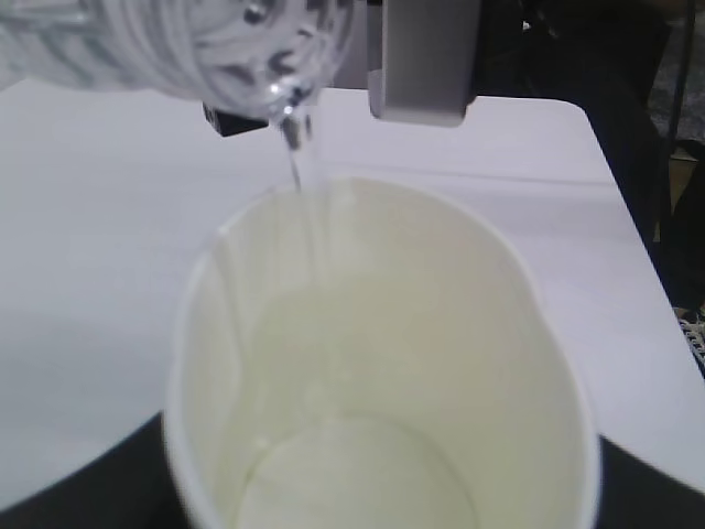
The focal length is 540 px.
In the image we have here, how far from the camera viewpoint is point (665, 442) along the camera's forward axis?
0.226m

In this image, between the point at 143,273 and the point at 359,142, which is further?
the point at 359,142

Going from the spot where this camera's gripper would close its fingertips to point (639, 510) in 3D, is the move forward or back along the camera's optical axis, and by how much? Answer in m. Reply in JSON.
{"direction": "back", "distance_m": 0.058}

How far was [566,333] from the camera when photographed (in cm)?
27.4

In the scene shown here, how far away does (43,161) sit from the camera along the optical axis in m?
0.411

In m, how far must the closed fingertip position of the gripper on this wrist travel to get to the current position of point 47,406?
0.182

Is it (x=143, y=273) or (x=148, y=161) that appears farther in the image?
(x=148, y=161)

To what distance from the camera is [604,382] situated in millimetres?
250

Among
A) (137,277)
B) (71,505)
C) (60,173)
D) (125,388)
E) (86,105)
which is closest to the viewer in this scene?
(71,505)

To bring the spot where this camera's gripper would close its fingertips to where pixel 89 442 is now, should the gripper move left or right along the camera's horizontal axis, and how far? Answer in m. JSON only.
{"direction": "left", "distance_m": 0.110}

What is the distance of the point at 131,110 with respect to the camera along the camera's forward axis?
1.610 feet

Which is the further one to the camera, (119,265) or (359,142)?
(359,142)

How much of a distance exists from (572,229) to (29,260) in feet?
1.081

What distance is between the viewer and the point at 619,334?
275 mm

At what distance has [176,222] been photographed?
0.351 m

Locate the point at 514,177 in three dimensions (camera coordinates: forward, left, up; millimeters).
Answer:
(400, -120, 50)

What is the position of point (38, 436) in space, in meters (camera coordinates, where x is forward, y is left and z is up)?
(0.225, 0.129, -0.078)

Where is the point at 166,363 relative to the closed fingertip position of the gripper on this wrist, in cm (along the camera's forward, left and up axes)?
(13.6, 9.0, -2.3)

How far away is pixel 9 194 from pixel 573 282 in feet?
1.212

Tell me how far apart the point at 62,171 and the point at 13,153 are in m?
0.055

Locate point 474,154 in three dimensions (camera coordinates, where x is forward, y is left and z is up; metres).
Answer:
(0.430, -0.096, 0.073)

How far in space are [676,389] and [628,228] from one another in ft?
0.430

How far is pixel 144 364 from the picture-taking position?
25.7cm

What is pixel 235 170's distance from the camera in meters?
0.407

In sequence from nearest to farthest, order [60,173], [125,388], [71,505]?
[71,505] → [125,388] → [60,173]

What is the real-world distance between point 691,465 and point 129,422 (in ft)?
0.755

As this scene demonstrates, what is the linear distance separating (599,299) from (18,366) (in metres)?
0.294
